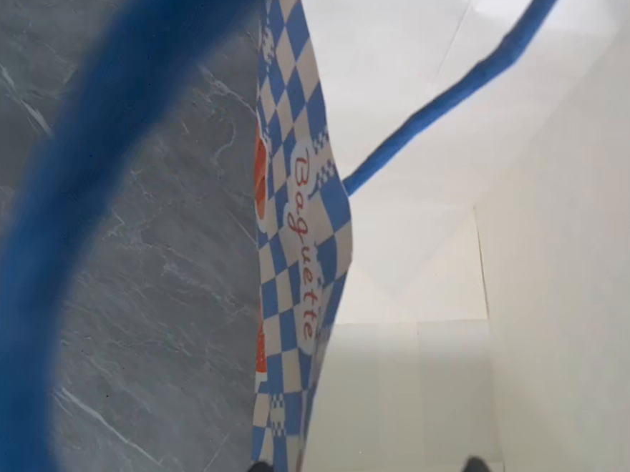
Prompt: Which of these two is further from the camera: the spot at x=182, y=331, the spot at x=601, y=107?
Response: The spot at x=182, y=331

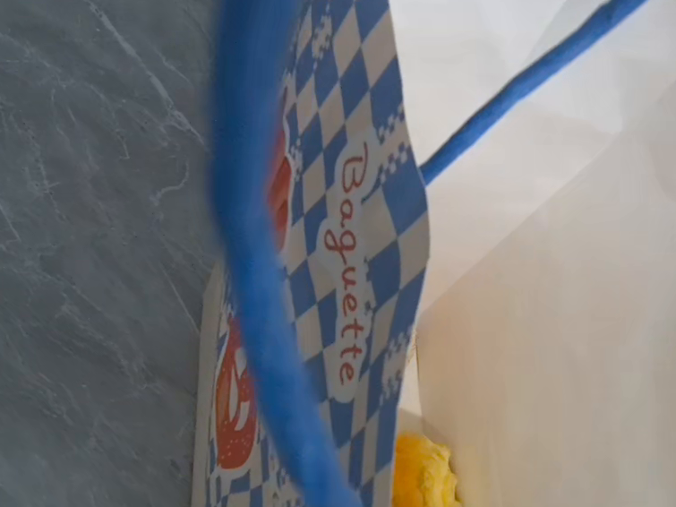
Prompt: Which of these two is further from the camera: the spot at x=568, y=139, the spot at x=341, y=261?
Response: The spot at x=568, y=139

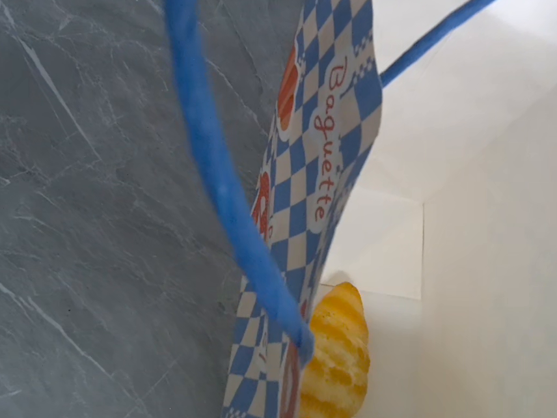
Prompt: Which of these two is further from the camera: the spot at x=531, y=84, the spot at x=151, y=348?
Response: The spot at x=151, y=348

